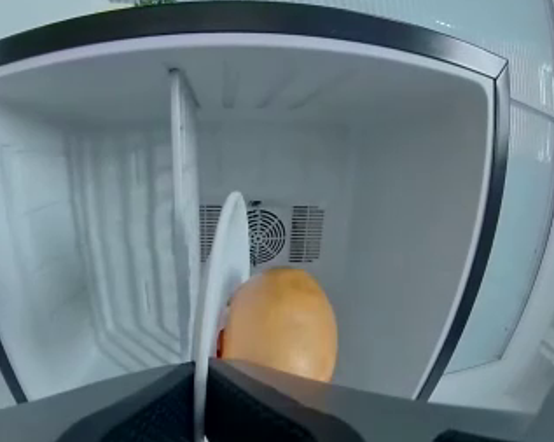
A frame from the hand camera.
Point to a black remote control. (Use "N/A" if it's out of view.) N/A
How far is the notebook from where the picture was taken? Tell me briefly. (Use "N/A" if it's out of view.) N/A
Locate the food and estimate the distance from the camera (centimetres). (Use "N/A" if it's out of view.) (280,327), 11.7 centimetres
